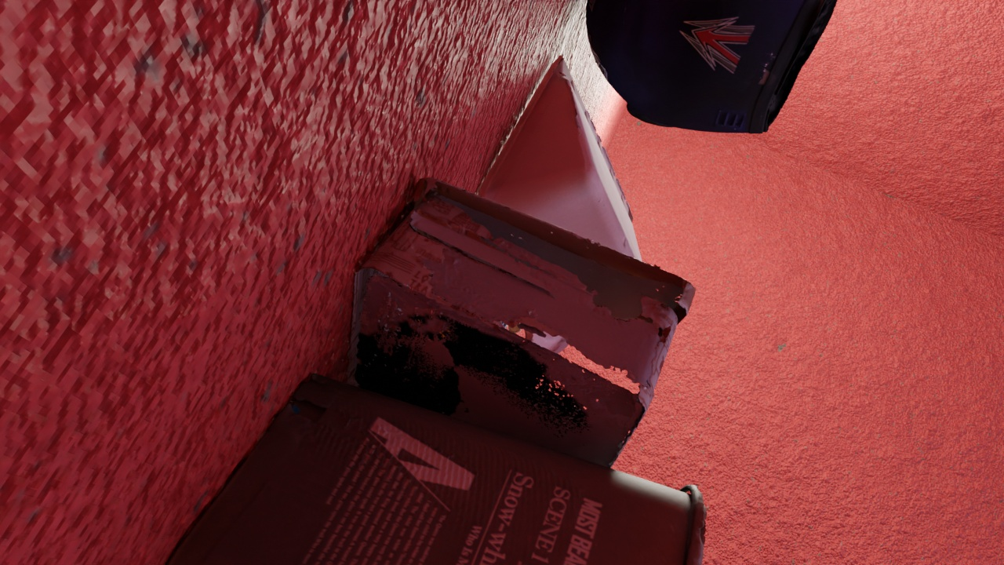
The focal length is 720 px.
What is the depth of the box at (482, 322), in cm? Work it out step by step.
Endpoints: (355, 275), (653, 394)
Real size ≈ 20.5 cm
Size in pixels = √((653 − 355)² + (394 − 275)²) = 321 px
Distance from the camera = focal length × real size ÷ size in pixels = 720 × 20.5 ÷ 321 = 46.0 cm
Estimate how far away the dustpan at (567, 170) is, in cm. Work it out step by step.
Endpoints: (477, 192), (639, 258)
Real size ≈ 17.8 cm
Size in pixels = √((639 − 477)² + (258 − 192)²) = 175 px
Distance from the camera = focal length × real size ÷ size in pixels = 720 × 17.8 ÷ 175 = 73.2 cm
